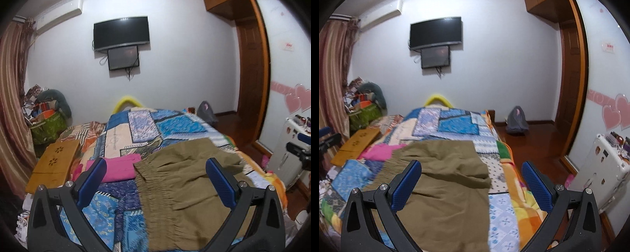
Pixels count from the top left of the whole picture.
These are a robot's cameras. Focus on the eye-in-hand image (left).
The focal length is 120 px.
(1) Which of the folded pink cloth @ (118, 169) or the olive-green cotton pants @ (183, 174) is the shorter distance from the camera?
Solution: The olive-green cotton pants is closest.
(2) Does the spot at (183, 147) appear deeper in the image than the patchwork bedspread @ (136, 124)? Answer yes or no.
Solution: no
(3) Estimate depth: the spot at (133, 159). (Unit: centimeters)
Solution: 51.4 centimeters.
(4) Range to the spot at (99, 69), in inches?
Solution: Depth: 53.2 inches.
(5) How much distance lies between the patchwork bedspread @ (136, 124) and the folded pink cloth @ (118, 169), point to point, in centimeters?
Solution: Around 39.1 centimeters.
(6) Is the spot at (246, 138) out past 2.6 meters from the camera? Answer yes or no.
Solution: no
